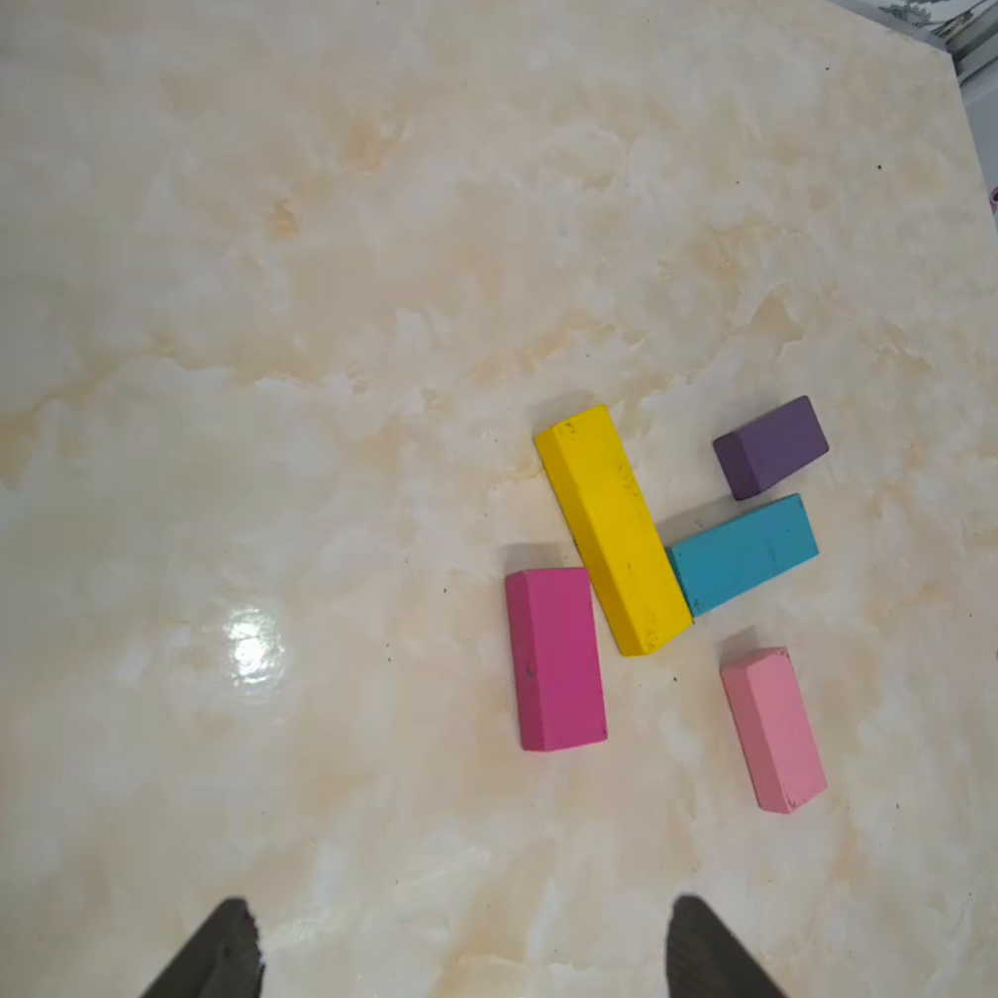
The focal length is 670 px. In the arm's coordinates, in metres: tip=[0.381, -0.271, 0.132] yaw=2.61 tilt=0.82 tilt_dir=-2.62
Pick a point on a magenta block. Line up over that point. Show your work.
Magenta block: pixel (550, 595)
Where the gripper would land: (278, 829)
Gap right in the image ≈ 0.089 m
Gap up in the image ≈ 0.071 m
Image right, in the arm's axes = (cos(yaw), sin(yaw)) = (cos(2.61), sin(2.61)) = (-0.862, 0.507)
Image up, in the arm's axes = (-sin(yaw), cos(yaw)) = (-0.507, -0.862)
Move = gap right · image right + gap up · image up = 0.089 · (-0.862, 0.507) + 0.071 · (-0.507, -0.862) = (-0.113, -0.016) m
Goal = tip + move = (0.381, -0.271) + (-0.113, -0.016) = (0.268, -0.287) m
Distance to move = √((-0.113)² + (-0.016)²) = 0.114 m
Lined up already (within 0.02 m)? 0.114 ≥ 0.02, so no
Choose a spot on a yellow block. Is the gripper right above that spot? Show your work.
Yellow block: pixel (584, 455)
Where the gripper would land: (278, 829)
Gap right in the image ≈ 0.107 m
Gap up in the image ≈ 0.124 m
Image right, in the arm's axes = (cos(yaw), sin(yaw)) = (cos(2.61), sin(2.61)) = (-0.862, 0.507)
Image up, in the arm's axes = (-sin(yaw), cos(yaw)) = (-0.507, -0.862)
Move = gap right · image right + gap up · image up = 0.107 · (-0.862, 0.507) + 0.124 · (-0.507, -0.862) = (-0.155, -0.053) m
Goal = tip + move = (0.381, -0.271) + (-0.155, -0.053) = (0.226, -0.324) m
Distance to move = √((-0.155)² + (-0.053)²) = 0.164 m
Lined up (within 0.02 m)? 0.164 ≥ 0.02, so no
